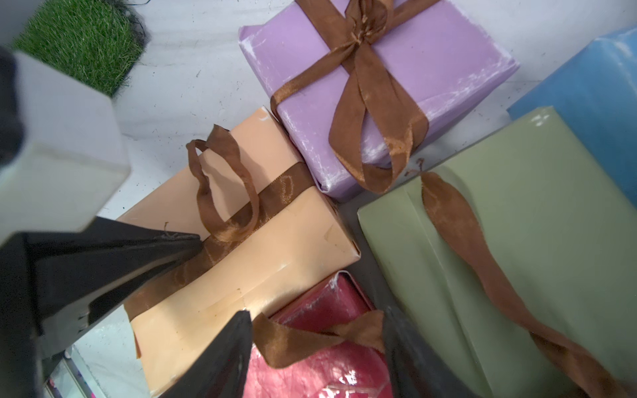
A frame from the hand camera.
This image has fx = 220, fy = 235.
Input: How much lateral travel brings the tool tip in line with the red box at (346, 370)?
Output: 1.6 centimeters to the right
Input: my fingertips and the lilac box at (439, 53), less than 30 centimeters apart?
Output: yes
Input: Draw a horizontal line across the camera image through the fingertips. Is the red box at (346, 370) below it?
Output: yes
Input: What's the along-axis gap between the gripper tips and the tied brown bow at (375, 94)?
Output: 8.2 centimeters
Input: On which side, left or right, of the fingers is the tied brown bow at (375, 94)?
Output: right
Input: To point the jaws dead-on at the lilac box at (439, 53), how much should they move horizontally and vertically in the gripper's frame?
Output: 7.5 centimeters to the right / 9.9 centimeters up
